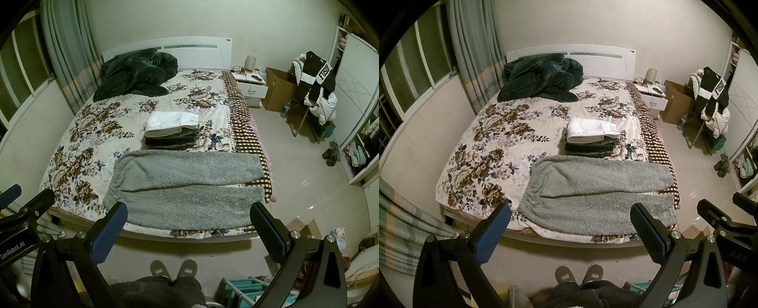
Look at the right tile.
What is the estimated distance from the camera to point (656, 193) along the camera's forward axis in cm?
72.4

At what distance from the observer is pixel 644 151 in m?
0.896

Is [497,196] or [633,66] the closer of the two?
[497,196]

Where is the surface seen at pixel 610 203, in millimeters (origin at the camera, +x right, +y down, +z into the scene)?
(215, 225, 720)

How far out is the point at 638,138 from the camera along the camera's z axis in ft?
3.173

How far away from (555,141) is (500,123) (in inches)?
21.41

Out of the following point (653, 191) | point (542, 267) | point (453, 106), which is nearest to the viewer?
point (653, 191)

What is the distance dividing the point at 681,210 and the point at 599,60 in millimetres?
2026

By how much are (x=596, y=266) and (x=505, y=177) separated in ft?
3.003

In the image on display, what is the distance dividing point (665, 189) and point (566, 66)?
61.34 inches

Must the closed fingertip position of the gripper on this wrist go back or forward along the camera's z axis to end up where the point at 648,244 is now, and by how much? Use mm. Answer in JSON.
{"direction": "back", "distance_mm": 46}

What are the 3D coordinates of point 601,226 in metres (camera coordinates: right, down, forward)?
(0.158, 0.328, 0.663)

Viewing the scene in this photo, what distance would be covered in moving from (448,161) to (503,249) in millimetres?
879

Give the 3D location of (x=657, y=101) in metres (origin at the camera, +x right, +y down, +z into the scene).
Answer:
(1.156, -0.782, 1.556)

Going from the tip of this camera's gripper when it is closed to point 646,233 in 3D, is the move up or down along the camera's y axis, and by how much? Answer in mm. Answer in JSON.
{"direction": "down", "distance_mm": 20}

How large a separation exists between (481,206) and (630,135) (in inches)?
43.96

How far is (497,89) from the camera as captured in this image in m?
1.697

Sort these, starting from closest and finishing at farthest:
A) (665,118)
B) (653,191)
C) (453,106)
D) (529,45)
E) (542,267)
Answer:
(653,191)
(542,267)
(453,106)
(529,45)
(665,118)

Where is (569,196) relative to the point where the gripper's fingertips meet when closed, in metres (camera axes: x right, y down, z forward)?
(-0.001, 0.152, 0.625)

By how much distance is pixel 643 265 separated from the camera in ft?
2.753

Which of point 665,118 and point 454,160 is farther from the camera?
point 665,118

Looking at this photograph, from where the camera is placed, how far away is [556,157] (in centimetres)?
88.9

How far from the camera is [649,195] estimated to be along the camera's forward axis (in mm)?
716

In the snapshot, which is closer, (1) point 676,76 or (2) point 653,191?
(2) point 653,191

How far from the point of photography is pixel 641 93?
156.1cm

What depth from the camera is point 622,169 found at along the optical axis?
0.826 meters

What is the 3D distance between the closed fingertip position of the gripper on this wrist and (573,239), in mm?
637
